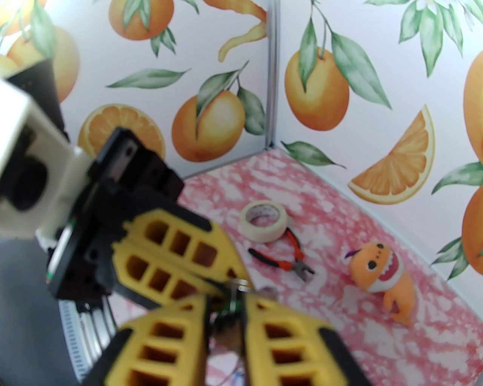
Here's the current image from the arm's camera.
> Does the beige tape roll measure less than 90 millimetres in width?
no
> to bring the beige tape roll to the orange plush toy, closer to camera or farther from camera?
closer
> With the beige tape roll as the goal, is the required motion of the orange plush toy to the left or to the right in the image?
left
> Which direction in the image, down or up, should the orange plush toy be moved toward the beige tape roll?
up
